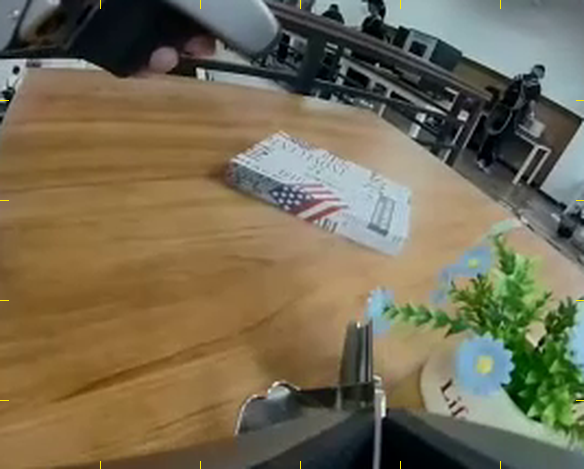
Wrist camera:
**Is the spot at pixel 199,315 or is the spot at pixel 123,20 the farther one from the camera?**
The spot at pixel 199,315, I'd say.

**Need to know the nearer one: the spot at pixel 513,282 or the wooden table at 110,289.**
The nearer one is the spot at pixel 513,282.

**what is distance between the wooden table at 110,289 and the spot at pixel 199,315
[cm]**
The distance is about 8.0cm.

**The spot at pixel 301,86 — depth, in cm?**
Maybe 115.1cm.

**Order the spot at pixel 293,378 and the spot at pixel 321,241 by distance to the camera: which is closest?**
the spot at pixel 293,378

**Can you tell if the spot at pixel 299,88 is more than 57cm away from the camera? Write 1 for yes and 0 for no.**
1

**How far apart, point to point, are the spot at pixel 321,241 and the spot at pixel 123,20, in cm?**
It comes to 30.3cm.

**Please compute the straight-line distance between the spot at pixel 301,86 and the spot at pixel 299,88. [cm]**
My estimate is 1.1cm.

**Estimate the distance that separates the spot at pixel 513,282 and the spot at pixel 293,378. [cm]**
Best guess: 18.1cm.

